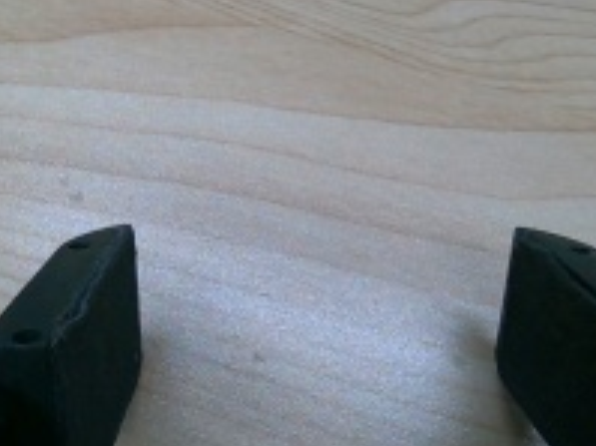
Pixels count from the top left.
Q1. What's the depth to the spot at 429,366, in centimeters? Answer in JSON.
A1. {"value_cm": 10.6}

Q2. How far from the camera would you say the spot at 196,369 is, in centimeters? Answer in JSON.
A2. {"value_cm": 10.4}

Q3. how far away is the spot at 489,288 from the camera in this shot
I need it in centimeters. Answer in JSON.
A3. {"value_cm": 11.4}

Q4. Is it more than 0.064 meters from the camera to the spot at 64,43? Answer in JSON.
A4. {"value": true}

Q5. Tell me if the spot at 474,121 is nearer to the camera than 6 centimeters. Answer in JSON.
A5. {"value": false}

